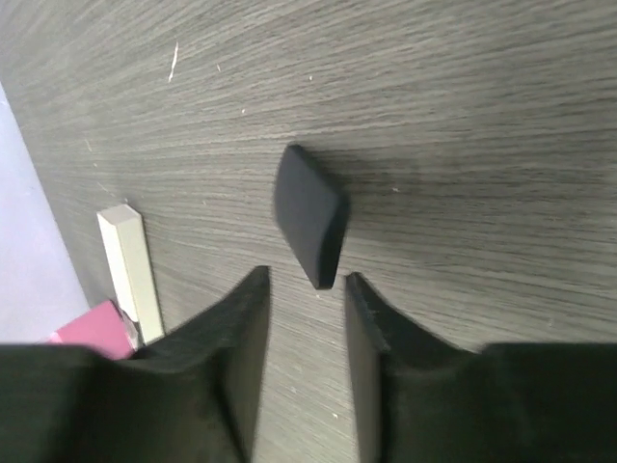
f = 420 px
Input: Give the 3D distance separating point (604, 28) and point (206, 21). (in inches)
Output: 6.4 inches
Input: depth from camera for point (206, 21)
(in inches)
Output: 7.7 inches
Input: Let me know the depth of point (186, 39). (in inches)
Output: 8.3 inches
